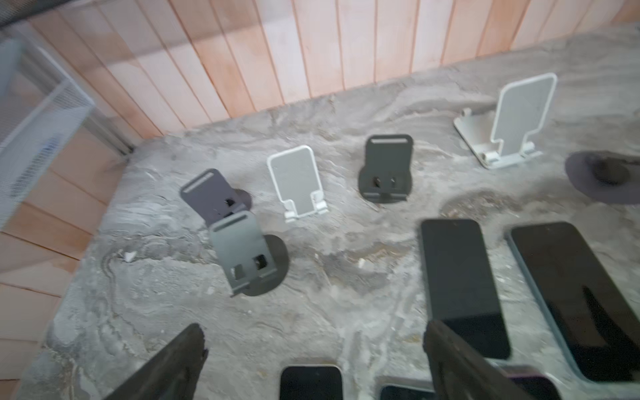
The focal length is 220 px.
Input: Quick question, how long is the phone stands (inches)?
Output: 3.8
Input: Any idea how wide the phone stands is (inches)?
Output: 2.6
Input: The phone stands is how far from the camera (inches)?
Output: 13.0
